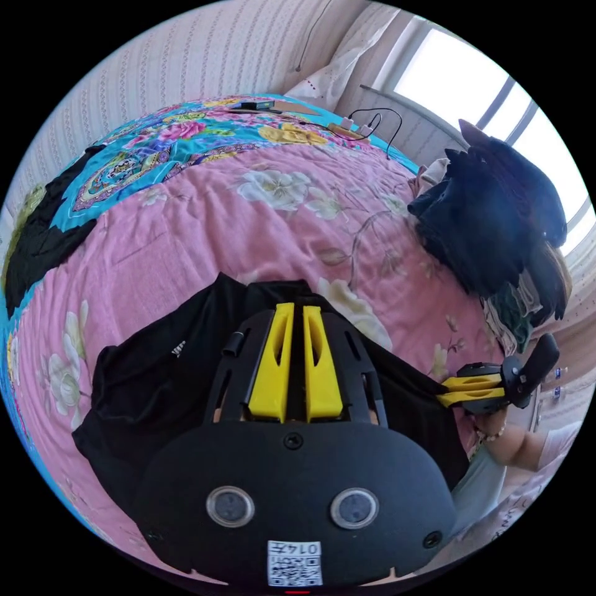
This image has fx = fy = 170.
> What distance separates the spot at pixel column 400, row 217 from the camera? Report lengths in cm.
It's about 36.3 centimeters away.
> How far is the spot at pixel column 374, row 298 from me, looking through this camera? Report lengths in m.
Somewhere near 0.254 meters.
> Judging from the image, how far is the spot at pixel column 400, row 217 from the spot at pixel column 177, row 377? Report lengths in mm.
The distance is about 526 millimeters.
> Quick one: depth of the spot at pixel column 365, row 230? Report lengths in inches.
The camera is 11.5 inches from the spot at pixel column 365, row 230.
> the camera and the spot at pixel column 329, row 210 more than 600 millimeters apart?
No.
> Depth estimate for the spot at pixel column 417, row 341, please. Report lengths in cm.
Approximately 24.8 centimeters.
